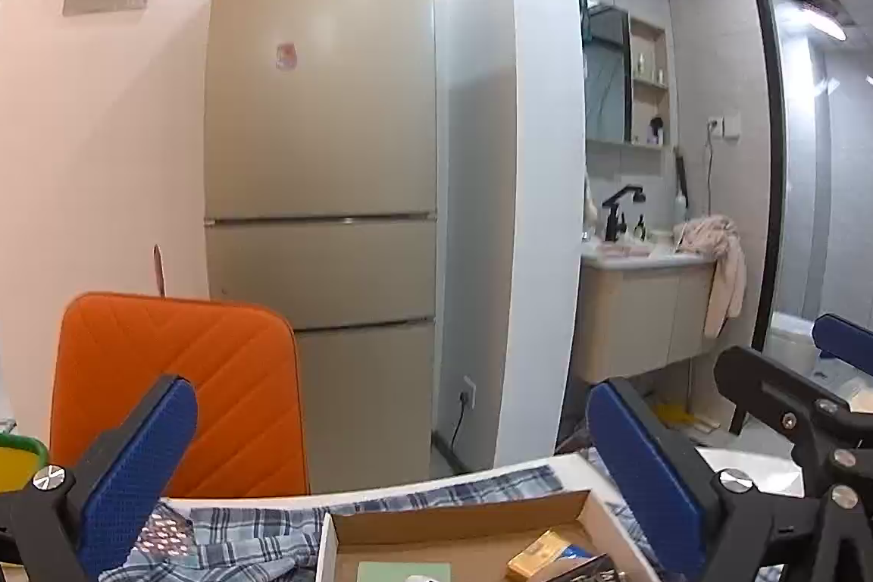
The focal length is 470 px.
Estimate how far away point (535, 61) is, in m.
1.165
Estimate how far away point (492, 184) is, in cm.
131.5
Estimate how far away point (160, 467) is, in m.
0.090
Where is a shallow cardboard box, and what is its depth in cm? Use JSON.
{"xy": [477, 539], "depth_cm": 34.7}
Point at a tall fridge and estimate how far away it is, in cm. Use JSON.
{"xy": [321, 71], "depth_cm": 94.6}
